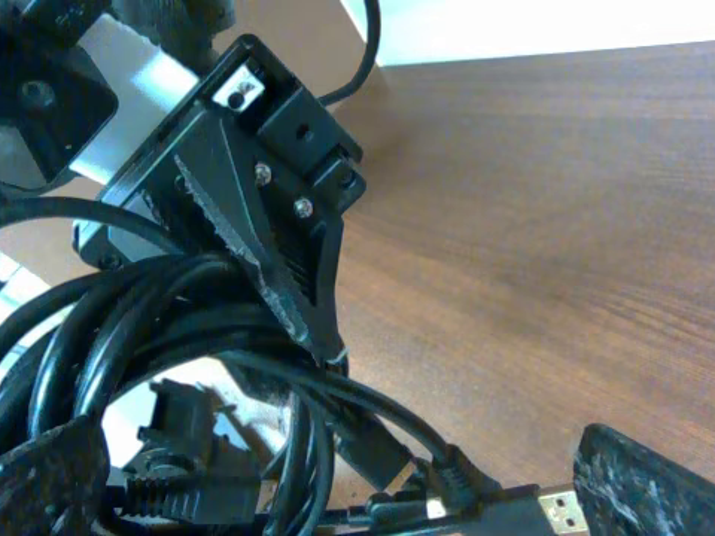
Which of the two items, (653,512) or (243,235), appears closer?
(653,512)

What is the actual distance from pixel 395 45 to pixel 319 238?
98.7 centimetres

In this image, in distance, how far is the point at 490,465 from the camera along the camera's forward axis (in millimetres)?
420

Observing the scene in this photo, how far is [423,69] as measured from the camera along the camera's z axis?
3.255 ft

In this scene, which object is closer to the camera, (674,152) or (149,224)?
(149,224)

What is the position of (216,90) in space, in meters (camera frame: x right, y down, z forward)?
(-0.048, -0.061, 0.163)

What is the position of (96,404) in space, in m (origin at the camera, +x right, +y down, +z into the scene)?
(-0.054, 0.028, 0.099)

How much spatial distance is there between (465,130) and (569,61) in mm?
183

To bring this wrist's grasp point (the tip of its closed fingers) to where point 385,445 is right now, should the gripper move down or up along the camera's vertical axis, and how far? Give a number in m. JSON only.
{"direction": "down", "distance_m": 0.018}

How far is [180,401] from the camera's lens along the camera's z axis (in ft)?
1.47

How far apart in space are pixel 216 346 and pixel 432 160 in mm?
688

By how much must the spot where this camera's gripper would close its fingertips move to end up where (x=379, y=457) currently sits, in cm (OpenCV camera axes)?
(0.9, 2.2, 5.0)

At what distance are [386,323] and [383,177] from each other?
1.009 feet

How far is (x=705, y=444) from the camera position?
352 mm

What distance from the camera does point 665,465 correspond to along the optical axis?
7.6 cm

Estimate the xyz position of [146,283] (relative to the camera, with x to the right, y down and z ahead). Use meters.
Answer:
(-0.051, 0.004, 0.116)

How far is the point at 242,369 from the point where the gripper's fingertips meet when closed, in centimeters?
4.4

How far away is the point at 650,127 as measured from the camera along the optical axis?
573 millimetres

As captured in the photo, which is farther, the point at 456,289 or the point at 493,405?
the point at 456,289

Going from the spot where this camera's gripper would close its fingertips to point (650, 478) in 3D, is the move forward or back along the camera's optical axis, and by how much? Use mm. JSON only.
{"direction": "back", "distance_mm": 20}

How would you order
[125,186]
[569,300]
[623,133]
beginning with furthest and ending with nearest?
[623,133] → [569,300] → [125,186]

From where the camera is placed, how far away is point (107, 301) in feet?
0.37

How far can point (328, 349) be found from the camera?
12.9 centimetres

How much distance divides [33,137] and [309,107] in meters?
0.09

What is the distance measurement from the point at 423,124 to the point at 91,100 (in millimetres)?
765

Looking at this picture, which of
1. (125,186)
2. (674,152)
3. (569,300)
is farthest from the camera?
(674,152)

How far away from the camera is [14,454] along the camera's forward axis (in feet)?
0.23
